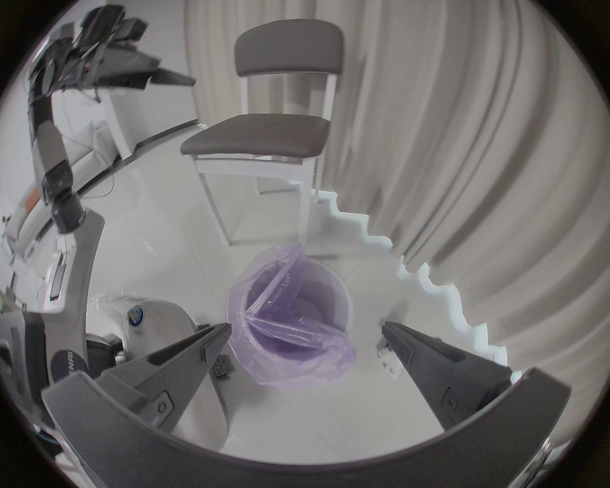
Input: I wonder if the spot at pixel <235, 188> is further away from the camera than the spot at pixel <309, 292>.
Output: Yes
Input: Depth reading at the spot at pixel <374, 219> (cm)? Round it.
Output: 68 cm
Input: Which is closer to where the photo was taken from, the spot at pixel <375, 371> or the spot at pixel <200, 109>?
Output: The spot at pixel <375, 371>
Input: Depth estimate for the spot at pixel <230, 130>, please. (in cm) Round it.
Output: 36 cm
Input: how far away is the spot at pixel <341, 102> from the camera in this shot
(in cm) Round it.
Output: 54 cm
